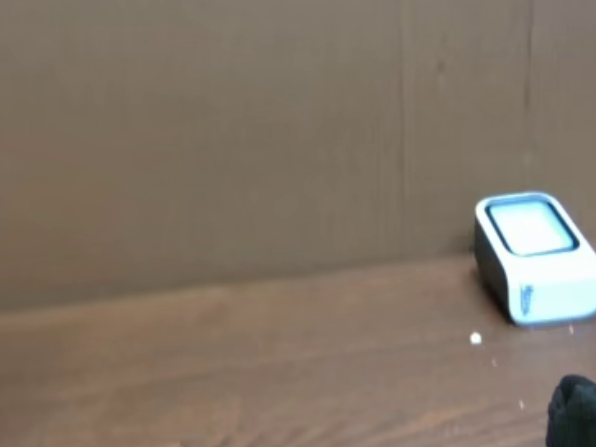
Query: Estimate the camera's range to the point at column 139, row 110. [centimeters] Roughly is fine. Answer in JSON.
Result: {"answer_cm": 59}
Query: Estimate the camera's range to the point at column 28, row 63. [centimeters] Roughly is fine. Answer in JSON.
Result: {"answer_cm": 56}
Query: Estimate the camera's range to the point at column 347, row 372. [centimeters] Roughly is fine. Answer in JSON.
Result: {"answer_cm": 50}
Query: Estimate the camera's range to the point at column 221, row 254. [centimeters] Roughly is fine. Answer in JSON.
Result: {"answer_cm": 66}
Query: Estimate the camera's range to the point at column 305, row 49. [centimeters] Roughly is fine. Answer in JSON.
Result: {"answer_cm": 57}
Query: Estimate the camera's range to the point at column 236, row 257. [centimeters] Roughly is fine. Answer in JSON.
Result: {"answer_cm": 67}
